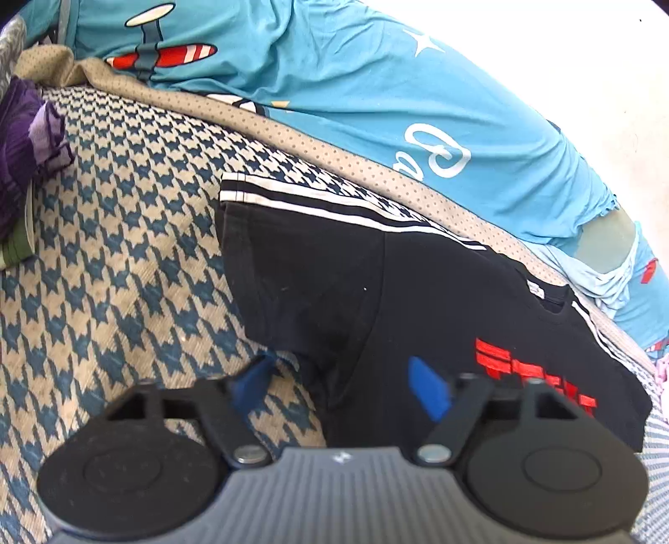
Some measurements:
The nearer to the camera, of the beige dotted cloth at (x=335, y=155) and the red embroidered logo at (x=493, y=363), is the red embroidered logo.
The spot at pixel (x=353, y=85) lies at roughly 0.281 metres from the camera.
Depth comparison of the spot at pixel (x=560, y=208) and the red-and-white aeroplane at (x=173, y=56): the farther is the spot at pixel (x=560, y=208).
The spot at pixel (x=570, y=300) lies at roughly 0.340 metres from the camera.
